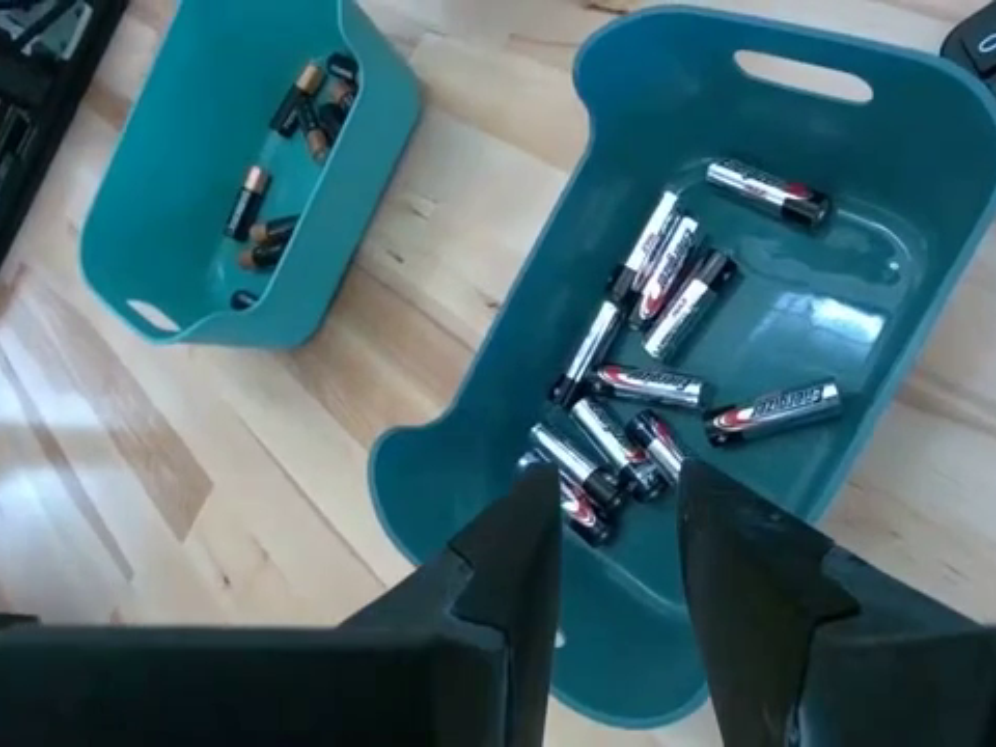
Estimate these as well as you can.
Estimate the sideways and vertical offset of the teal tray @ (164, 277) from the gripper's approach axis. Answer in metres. left by 0.251, down by 0.028
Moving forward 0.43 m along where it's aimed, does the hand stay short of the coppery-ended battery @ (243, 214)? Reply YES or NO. NO
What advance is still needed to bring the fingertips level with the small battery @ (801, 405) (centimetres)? 12.5
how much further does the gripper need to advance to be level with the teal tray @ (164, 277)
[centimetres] 31.4
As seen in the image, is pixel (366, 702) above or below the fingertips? below
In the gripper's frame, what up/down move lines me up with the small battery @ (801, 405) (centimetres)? down by 3.5
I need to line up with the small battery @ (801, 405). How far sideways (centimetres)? right by 7.7
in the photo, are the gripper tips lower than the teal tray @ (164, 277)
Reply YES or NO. YES
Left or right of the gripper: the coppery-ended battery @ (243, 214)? left
